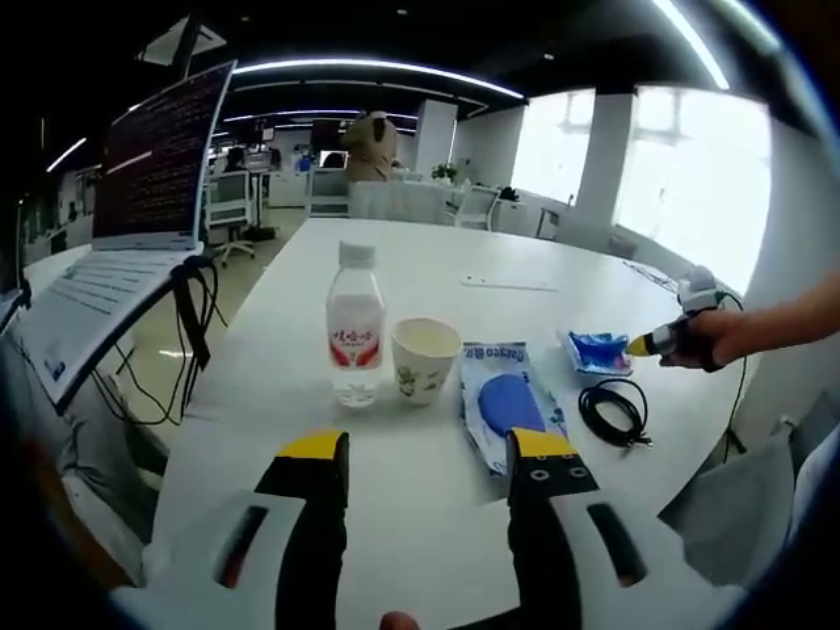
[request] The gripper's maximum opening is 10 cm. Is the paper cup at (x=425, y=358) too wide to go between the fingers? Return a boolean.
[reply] false
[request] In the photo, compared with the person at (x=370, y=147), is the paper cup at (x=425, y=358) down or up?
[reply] down
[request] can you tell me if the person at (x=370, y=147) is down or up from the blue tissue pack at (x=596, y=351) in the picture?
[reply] up
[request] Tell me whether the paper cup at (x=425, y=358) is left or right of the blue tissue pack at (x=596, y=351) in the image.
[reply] left
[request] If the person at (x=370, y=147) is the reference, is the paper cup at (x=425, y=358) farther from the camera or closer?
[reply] closer
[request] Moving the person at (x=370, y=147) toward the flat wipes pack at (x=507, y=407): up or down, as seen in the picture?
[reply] down
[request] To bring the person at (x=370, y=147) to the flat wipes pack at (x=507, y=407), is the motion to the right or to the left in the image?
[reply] right
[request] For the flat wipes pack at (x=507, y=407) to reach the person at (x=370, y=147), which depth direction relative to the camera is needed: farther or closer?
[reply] farther
